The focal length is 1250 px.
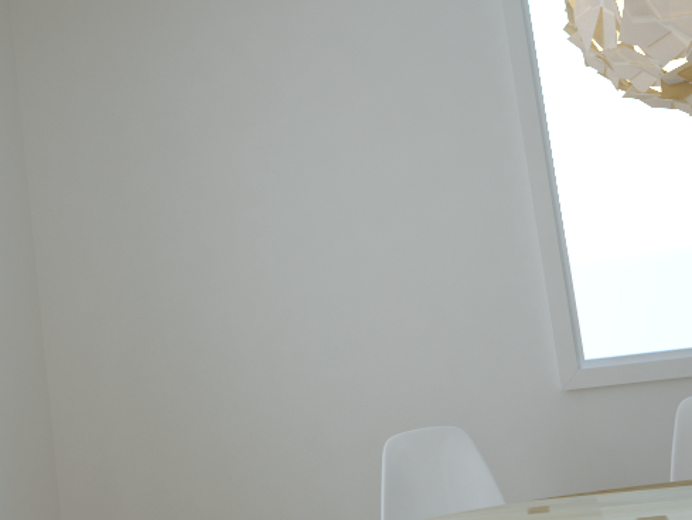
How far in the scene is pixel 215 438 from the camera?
4649 millimetres

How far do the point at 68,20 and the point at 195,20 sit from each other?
513mm

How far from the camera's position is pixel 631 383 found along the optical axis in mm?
4452

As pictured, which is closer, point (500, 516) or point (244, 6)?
point (500, 516)

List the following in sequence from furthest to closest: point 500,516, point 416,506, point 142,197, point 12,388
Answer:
point 142,197, point 12,388, point 416,506, point 500,516

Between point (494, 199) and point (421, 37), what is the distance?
0.65 m

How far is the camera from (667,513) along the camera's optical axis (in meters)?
2.96

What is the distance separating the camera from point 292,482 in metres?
4.61

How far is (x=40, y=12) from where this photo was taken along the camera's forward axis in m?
4.78

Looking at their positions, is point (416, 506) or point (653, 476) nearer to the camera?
point (416, 506)

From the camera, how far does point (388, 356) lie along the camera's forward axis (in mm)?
4567

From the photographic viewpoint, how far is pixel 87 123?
4.74m

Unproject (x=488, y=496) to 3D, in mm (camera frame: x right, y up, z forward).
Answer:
(407, -674, 3712)

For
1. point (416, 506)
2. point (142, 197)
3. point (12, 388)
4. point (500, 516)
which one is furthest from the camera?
point (142, 197)

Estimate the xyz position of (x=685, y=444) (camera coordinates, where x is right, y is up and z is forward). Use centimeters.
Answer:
(97, -52, 374)

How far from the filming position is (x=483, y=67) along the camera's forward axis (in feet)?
14.9

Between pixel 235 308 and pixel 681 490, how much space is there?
75.6 inches

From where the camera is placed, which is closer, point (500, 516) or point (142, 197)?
point (500, 516)

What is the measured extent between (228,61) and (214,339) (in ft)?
3.41

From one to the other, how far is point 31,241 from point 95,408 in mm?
677

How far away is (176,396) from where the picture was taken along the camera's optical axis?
15.3 ft

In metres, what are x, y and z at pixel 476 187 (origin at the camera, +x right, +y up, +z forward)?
(0.47, 0.26, 4.53)

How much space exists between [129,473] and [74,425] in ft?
0.91
